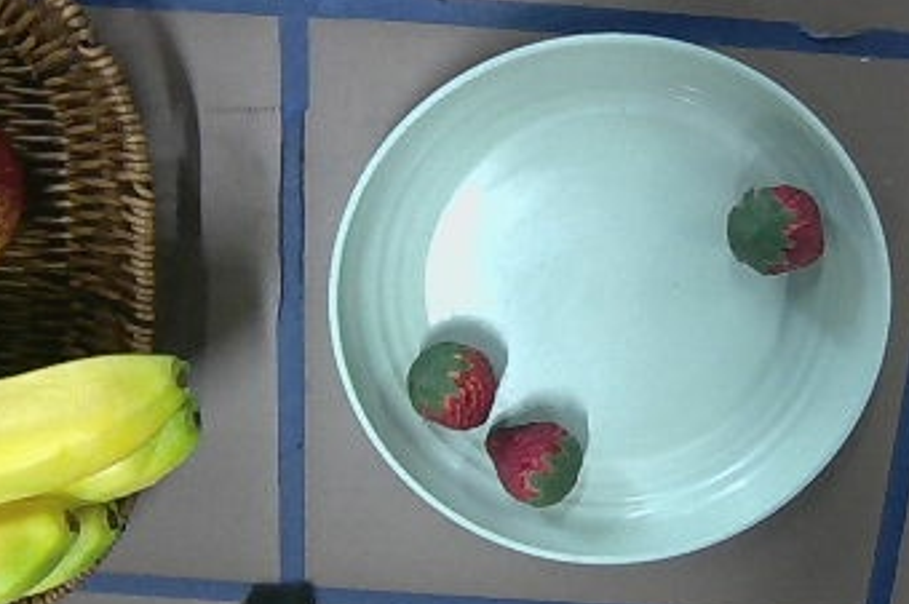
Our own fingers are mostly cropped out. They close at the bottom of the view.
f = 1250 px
the plate near x=533, y=220 distance (gripper tips): 11.8 in
